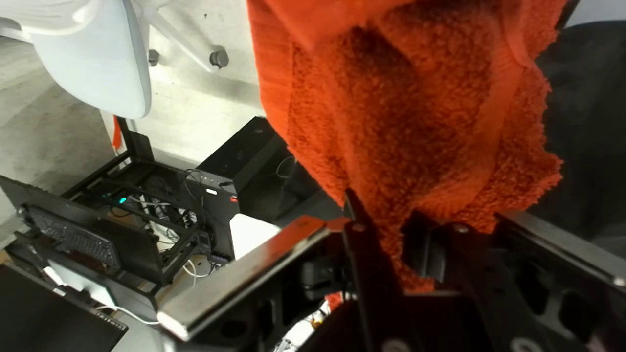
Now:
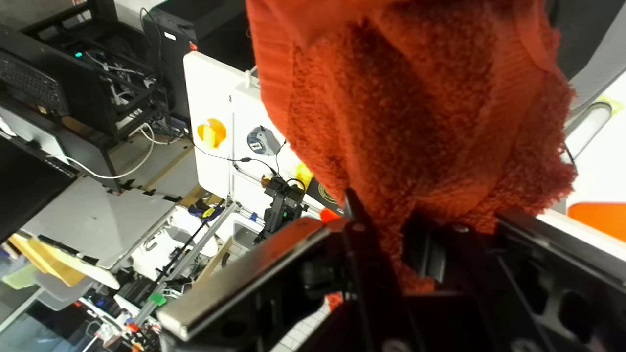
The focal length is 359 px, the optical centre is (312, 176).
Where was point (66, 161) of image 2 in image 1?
[117, 310]
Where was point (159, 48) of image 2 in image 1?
[202, 200]
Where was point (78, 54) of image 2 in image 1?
[122, 199]
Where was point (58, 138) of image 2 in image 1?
[108, 289]
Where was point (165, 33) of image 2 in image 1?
[207, 189]
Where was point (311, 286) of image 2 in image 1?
on the gripper
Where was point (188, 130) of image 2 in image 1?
hidden
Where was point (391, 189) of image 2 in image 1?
moved
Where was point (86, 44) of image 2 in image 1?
[129, 189]
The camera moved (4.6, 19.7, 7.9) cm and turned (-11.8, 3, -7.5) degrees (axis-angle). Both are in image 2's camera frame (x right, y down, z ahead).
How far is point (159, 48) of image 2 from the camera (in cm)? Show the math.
In image 1: (202, 200)
Lens distortion: small
Without the rotation = (202, 200) rotated by (11.8, -3, 7.5) degrees = (182, 109)
Parallax in y = 109 − 48 = 61 px
Pixels from centre = 109 − 176 = -67 px
Depth = (focal length × move down − pixels from centre × move ahead) ÷ parallax = (359 × 19.7 − (-67) × 7.9) ÷ 61 = (7072.3 − (-529.3)) ÷ 61 = 7601.6 ÷ 61 = 124.6 cm
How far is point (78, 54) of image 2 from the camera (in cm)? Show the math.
In image 1: (122, 199)
Lens distortion: small
Without the rotation = (122, 199) rotated by (11.8, -3, 7.5) degrees = (98, 97)
Parallax in y = 97 − 54 = 43 px
Pixels from centre = 97 − 176 = -79 px
Depth = (focal length × move down − pixels from centre × move ahead) ÷ parallax = (359 × 19.7 − (-79) × 7.9) ÷ 43 = (7072.3 − (-624.1)) ÷ 43 = 7696.4 ÷ 43 = 179.0 cm
